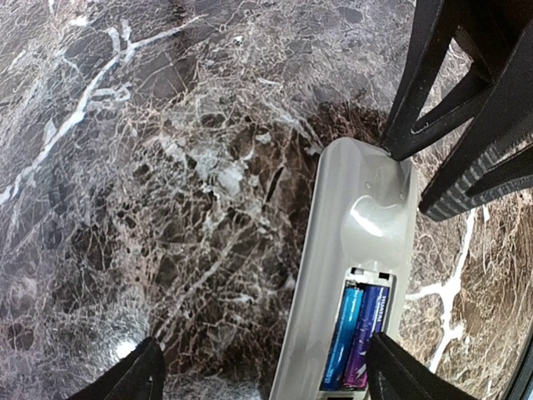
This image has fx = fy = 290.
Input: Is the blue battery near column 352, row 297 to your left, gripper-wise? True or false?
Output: false
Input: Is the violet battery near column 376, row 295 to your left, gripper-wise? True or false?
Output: false
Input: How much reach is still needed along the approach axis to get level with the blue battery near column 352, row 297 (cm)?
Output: 1.5 cm
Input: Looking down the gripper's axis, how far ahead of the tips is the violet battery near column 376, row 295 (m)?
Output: 0.015 m
